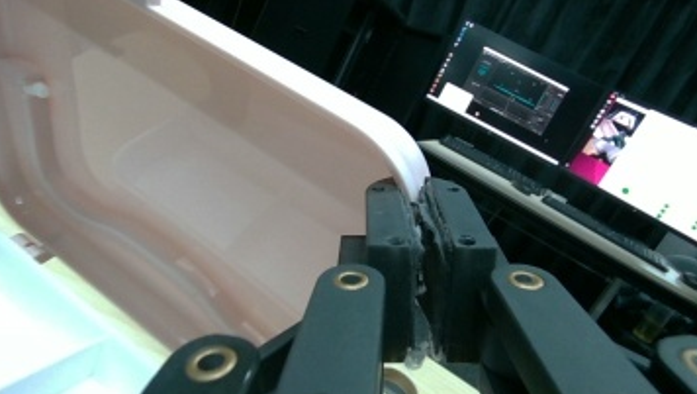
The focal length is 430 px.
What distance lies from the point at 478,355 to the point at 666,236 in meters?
2.316

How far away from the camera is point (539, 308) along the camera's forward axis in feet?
0.206

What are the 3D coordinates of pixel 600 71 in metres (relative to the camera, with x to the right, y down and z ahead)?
(1.188, -0.592, 1.914)

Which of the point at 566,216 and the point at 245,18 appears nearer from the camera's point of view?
the point at 566,216

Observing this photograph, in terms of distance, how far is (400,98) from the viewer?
2.154 m

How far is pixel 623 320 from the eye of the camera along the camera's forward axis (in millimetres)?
1601

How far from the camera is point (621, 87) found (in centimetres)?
190.8

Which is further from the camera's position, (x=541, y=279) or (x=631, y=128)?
(x=631, y=128)

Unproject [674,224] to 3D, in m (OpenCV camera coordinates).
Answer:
(1.172, 0.099, 1.455)

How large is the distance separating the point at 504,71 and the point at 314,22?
79.2 centimetres

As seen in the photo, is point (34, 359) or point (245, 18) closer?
point (34, 359)

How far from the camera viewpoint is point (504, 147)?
1904mm

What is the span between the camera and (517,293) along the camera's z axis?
67 mm

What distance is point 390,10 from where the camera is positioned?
6.633 feet

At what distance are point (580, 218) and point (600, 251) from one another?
0.634 feet

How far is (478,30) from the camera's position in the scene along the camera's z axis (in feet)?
5.572

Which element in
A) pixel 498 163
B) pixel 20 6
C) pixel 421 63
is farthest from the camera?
pixel 421 63

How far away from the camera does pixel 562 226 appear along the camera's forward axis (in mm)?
1340

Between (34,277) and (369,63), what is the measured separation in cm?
213.0

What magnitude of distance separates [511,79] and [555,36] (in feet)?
1.698

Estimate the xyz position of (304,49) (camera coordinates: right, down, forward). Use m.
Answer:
(-0.175, -0.594, 1.712)

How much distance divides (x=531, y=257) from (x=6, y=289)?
73.49 inches

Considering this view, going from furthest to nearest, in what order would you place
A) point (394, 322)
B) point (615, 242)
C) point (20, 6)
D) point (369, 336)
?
point (615, 242) > point (20, 6) > point (394, 322) > point (369, 336)
